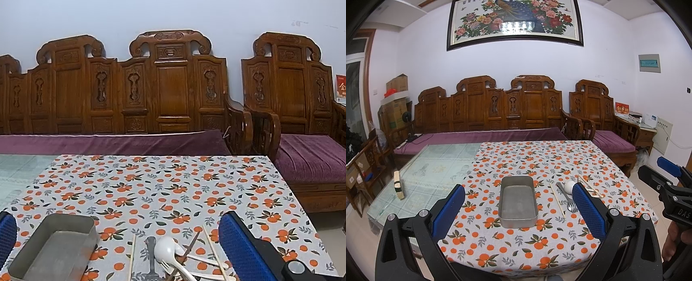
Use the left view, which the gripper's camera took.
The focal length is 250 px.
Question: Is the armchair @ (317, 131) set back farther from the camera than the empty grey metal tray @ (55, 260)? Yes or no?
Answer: Yes

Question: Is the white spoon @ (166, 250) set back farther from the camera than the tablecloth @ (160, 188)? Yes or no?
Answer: No

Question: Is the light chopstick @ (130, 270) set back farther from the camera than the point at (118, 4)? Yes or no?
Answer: No

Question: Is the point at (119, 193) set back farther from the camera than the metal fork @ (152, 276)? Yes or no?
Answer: Yes

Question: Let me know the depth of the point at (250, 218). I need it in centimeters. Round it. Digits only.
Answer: 59

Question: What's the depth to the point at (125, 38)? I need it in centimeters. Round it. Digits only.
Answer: 153

